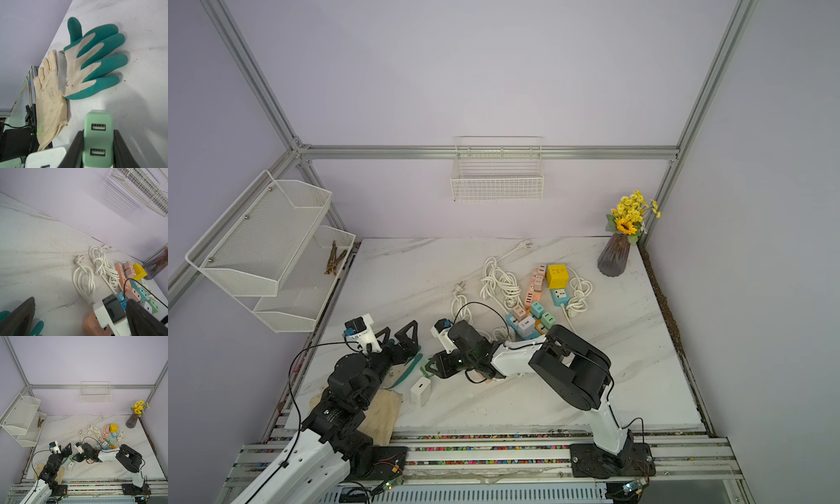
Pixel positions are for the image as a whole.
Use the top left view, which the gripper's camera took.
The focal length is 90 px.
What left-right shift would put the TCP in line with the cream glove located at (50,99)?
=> left 12.5 cm
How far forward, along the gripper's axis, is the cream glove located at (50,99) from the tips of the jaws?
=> 13.7 cm
